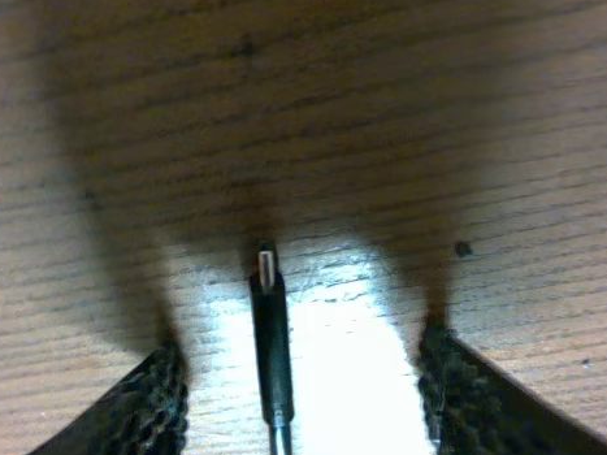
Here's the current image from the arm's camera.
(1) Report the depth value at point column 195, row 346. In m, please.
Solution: 0.093 meters
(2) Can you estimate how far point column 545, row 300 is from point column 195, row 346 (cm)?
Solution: 7.6 centimeters
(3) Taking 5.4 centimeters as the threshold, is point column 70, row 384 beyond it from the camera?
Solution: Yes
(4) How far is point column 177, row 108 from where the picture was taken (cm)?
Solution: 6.9 centimeters
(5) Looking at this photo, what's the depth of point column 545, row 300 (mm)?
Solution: 91 millimeters
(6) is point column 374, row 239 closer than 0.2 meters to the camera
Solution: Yes
